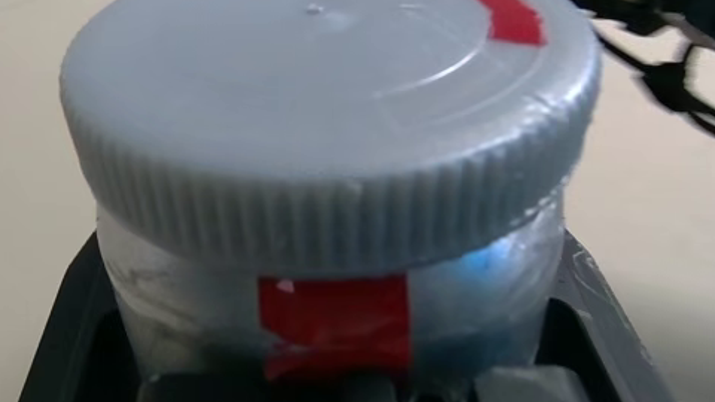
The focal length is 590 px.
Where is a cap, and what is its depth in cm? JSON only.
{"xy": [352, 107], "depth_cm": 5.6}
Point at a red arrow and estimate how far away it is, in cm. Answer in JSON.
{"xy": [514, 23], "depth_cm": 6.8}
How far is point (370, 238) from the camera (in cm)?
5.4
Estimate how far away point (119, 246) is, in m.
0.069
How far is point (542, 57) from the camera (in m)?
0.062
